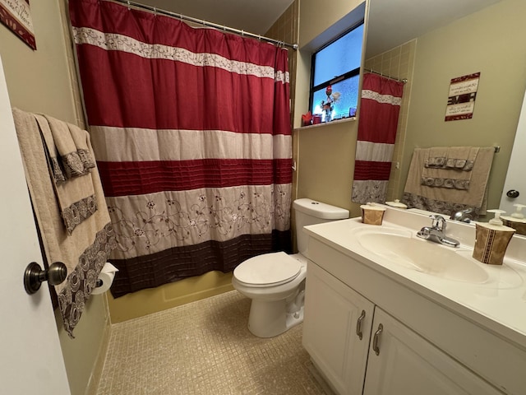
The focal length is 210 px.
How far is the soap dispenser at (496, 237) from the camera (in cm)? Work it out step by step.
Opposite edges: (495, 209), (495, 265)
Physical size ≈ 19.9 cm
Size in pixels = 265 - 209 = 56 px
Distance from the camera = focal length * physical size / size in pixels = 210 * 19.9 / 56 = 74.6 cm
